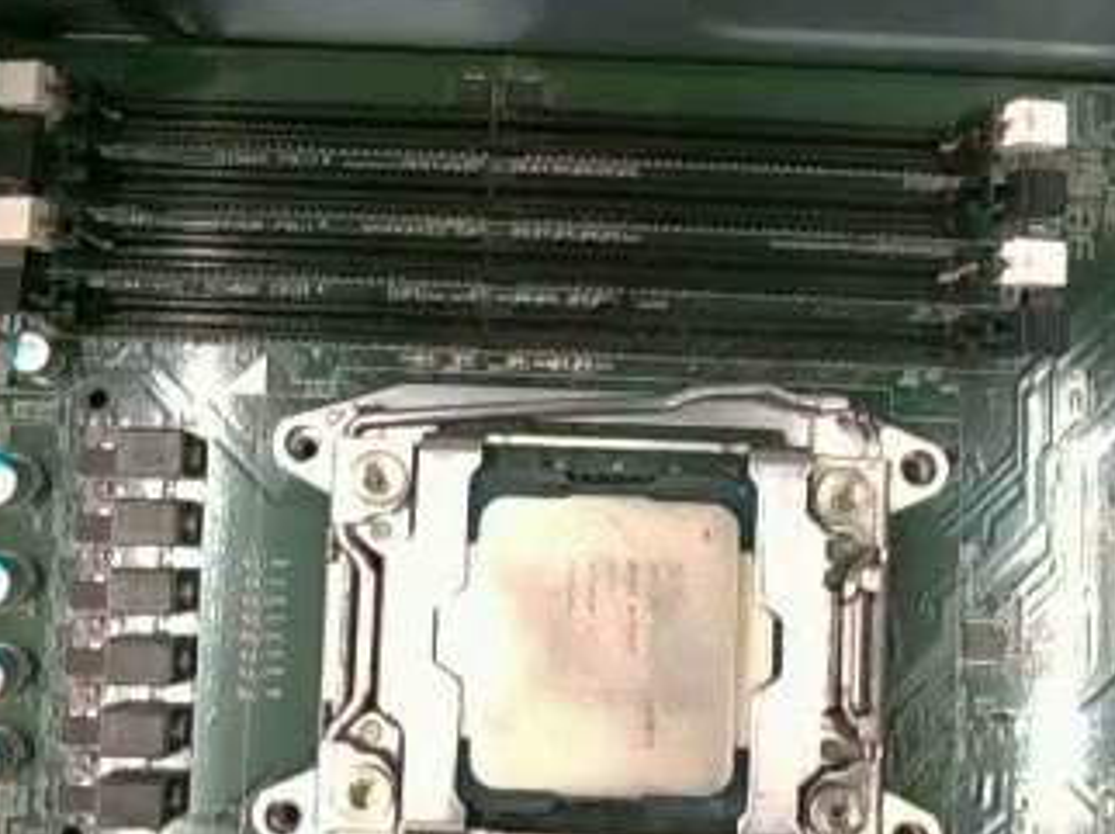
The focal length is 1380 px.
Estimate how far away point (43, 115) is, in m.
0.201
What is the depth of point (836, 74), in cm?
21.5
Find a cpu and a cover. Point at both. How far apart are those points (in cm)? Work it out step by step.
Cpu: pixel (607, 666), depth ≈ 20.0 cm
Cover: pixel (607, 437), depth ≈ 20.6 cm
Difference across the image ≈ 3.3 cm
Depth difference = 20.6 − 20.0 = 0.6 cm
Total distance = √(difference across the image² + depth difference²) = √(3.3² + 0.6²) = 3.4 cm
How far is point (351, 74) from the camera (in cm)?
21.4
